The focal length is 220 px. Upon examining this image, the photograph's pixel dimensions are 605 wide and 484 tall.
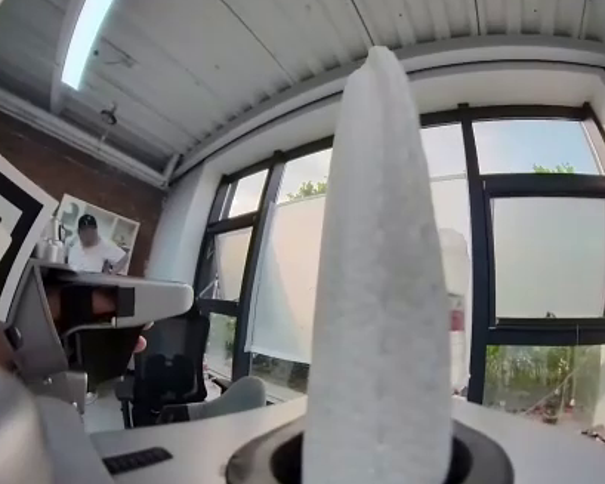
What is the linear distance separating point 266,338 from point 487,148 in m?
2.010

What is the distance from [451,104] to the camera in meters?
1.208

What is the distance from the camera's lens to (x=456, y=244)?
47.7 cm

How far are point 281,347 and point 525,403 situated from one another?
5.168 feet

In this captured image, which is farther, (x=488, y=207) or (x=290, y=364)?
(x=290, y=364)

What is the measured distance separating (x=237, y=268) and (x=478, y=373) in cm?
206.7

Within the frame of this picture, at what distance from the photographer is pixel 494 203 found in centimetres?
91.8

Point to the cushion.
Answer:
(376, 279)

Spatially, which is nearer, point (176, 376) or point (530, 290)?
point (530, 290)

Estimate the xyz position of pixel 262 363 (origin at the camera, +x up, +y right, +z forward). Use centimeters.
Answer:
(-93.2, -35.9, 165.1)

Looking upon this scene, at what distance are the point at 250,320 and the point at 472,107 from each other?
225.1cm

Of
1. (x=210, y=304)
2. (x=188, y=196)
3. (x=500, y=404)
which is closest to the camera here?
(x=500, y=404)

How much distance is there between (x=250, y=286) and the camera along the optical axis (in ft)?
5.929

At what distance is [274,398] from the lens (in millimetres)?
1403

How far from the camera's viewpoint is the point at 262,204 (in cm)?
202.2

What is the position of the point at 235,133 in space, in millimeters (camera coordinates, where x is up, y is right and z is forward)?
(1041, -674, 2202)

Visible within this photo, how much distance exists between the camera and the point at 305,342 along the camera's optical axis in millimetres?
1396

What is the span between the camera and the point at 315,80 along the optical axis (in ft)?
5.301
